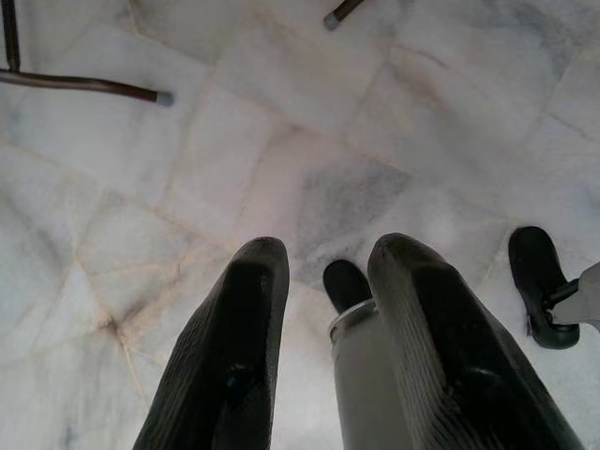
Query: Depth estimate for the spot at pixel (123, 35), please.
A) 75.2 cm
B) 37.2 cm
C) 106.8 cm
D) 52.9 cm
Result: A
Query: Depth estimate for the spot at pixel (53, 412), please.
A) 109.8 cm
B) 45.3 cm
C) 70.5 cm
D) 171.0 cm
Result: C
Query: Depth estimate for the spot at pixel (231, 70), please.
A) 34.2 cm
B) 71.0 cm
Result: B
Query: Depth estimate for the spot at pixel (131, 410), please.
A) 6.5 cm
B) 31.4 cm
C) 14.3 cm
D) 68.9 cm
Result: D
